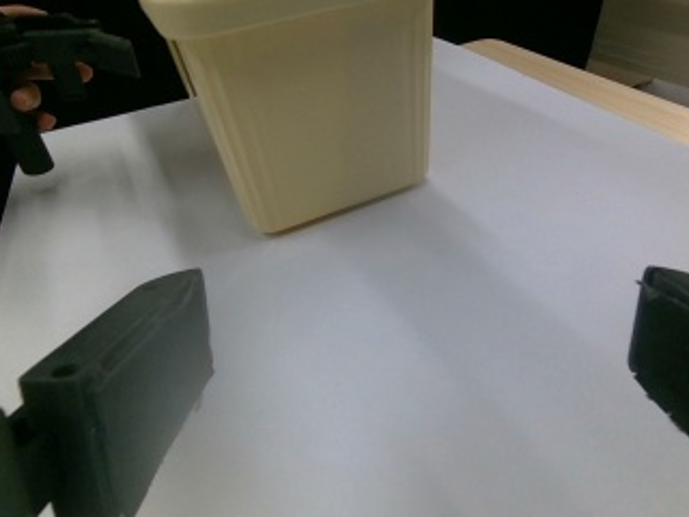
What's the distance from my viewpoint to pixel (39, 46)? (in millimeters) 339 mm
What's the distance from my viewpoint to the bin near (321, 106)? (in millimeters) 271 mm
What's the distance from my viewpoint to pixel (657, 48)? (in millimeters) 1319 mm
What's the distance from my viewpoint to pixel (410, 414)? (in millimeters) 207 mm
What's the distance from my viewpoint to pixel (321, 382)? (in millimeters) 228 mm
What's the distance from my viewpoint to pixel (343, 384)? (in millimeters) 225 mm
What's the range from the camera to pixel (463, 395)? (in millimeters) 210 mm
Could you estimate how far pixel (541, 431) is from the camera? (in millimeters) 190 mm
